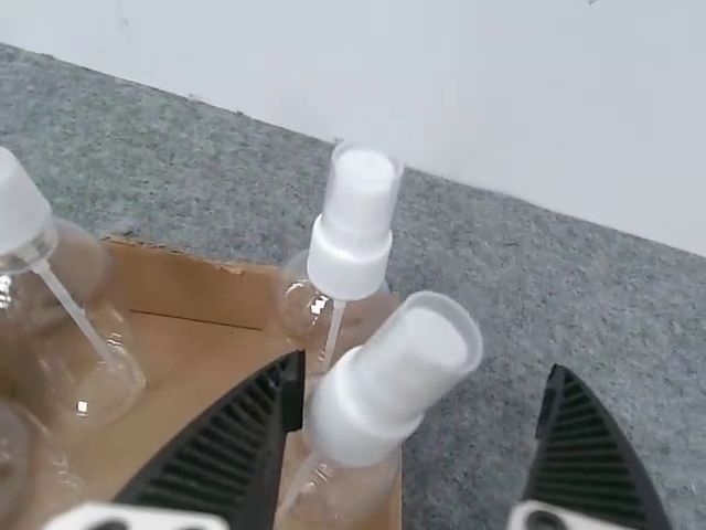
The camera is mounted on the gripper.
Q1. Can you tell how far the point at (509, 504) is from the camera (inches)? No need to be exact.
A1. I'd say 9 in.

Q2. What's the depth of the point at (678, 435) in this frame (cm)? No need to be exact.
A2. 27 cm from the camera.

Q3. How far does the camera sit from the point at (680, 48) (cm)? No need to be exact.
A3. Close to 26 cm.

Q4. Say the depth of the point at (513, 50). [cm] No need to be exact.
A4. About 28 cm.

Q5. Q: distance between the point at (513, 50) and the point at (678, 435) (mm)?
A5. Straight line: 230 mm.

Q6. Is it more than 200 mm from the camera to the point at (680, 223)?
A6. Yes

